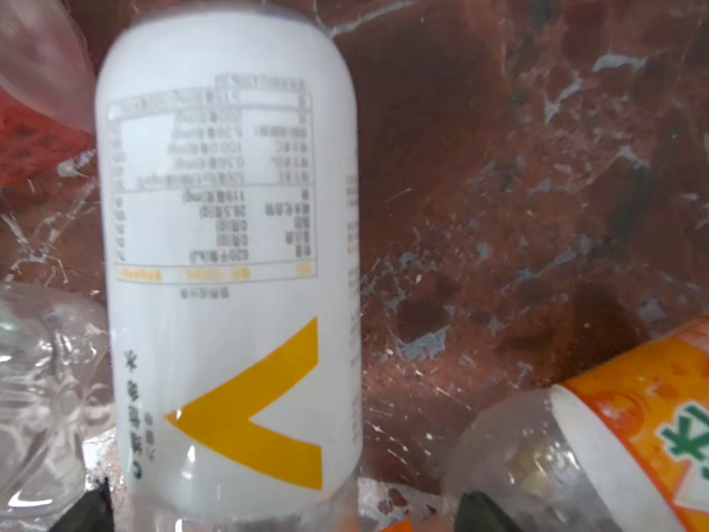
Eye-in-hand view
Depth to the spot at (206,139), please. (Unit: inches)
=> 3.2 inches.
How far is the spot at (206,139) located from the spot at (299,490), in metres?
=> 0.073 metres.
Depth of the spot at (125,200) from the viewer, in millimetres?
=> 87 millimetres.
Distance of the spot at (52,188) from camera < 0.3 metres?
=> Yes.
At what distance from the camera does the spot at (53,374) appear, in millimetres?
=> 105 millimetres.
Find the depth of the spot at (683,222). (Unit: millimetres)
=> 158 millimetres.
